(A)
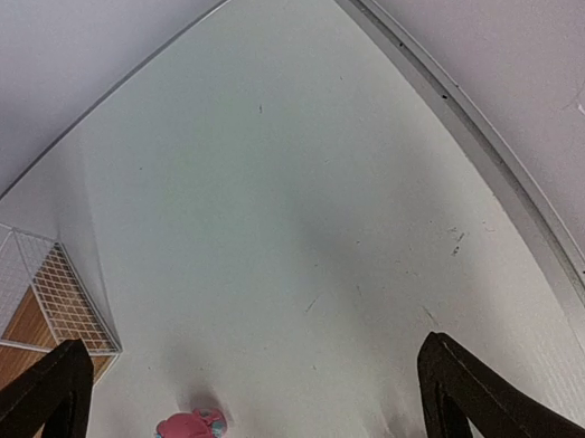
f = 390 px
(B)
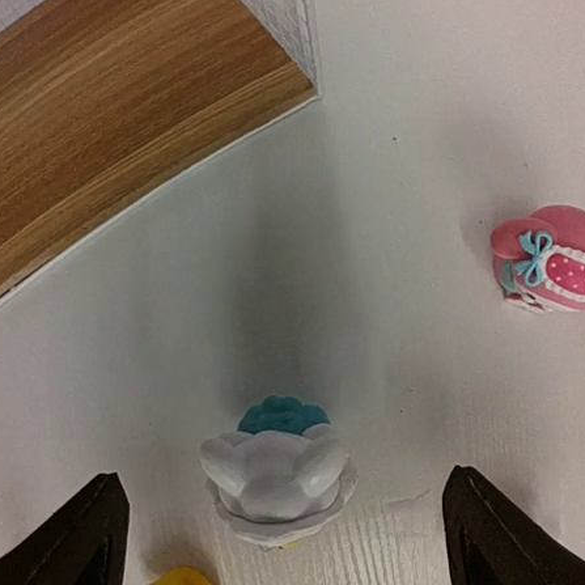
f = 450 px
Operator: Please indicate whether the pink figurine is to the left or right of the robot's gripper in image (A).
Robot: left
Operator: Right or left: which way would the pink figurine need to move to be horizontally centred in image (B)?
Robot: left
